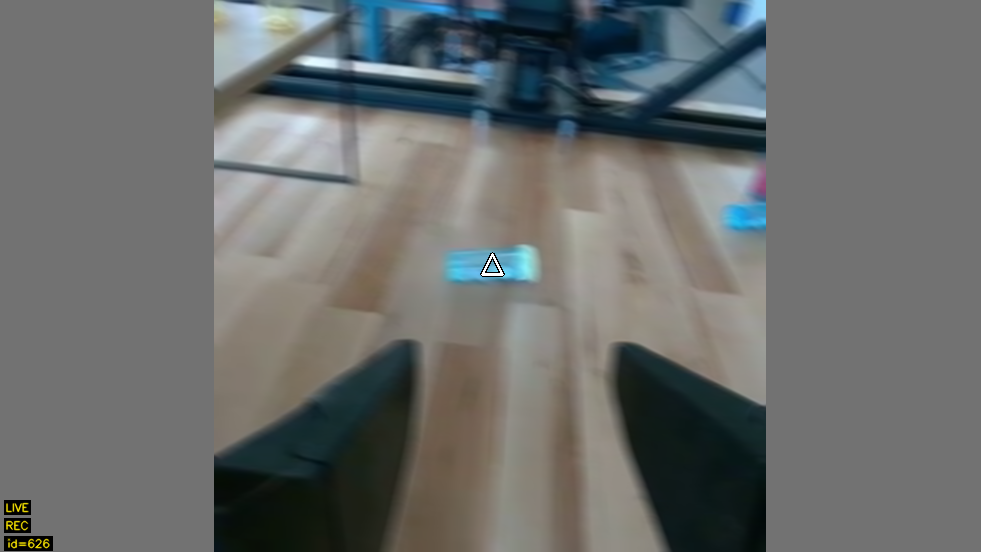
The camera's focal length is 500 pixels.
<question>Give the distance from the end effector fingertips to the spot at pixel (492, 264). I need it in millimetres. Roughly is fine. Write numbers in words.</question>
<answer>two hundred sixty-four millimetres</answer>
